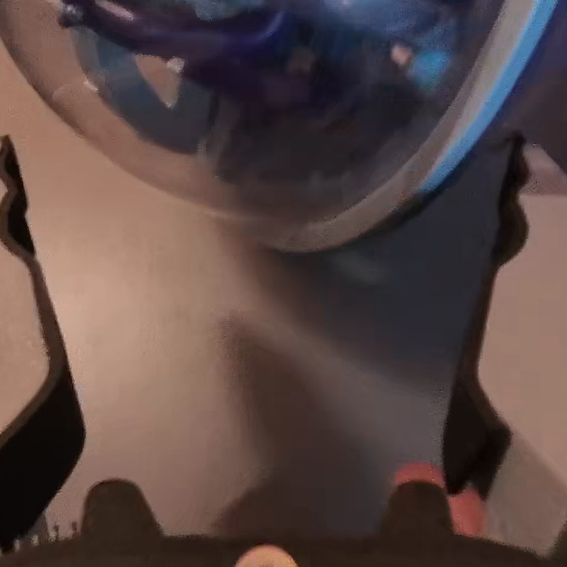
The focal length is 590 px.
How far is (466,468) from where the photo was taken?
8.0 cm

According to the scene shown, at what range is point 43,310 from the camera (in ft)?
0.270

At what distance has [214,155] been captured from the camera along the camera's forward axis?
11.4cm

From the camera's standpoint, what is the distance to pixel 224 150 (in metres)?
0.113

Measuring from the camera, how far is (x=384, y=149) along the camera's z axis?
100 millimetres

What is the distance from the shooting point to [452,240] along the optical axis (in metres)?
0.188
